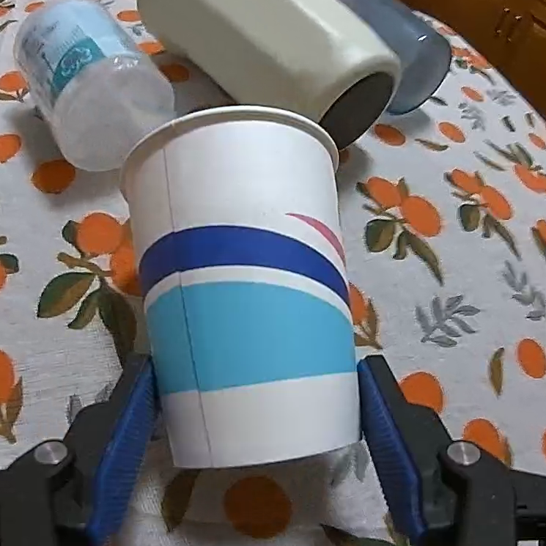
1. I want to know how far the paper cup at (229, 190) is from the camera. (Unit: centimeters)
10.6 cm
2. narrower than 10 cm, the paper cup at (229, 190)? Yes or no?
yes
